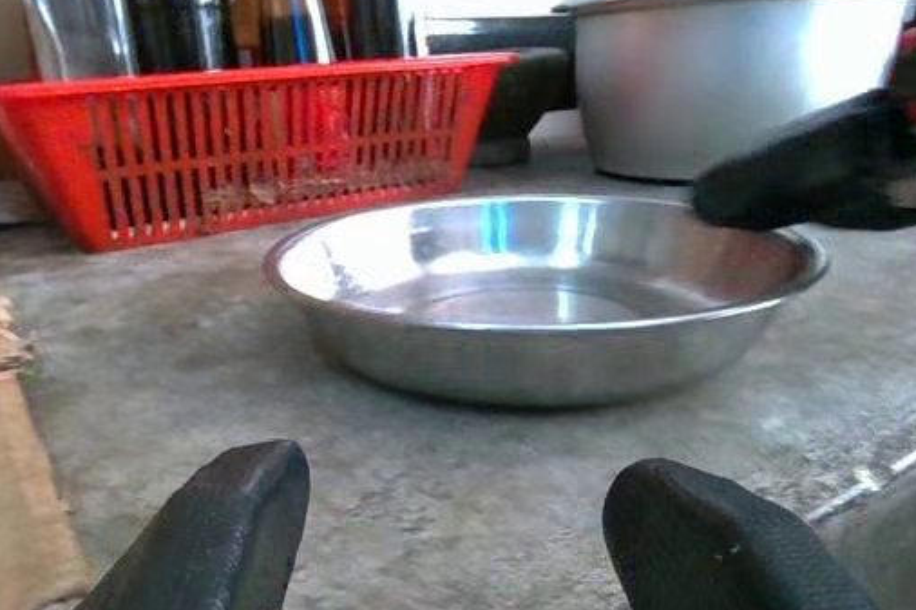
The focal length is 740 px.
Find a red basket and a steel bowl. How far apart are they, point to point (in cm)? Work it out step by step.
Red basket: at (172, 156), depth: about 37.9 cm
Steel bowl: at (498, 301), depth: about 27.2 cm
Gap in the image plane: about 17.8 cm
Depth gap = 37.9 - 27.2 = 10.7 cm
Straight-line distance = sqrt(gap in the image plane^2 + depth gap^2) = sqrt(17.8^2 + 10.7^2) = 20.8 cm
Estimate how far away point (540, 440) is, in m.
0.181
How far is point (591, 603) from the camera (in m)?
0.128
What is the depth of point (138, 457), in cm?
18.3
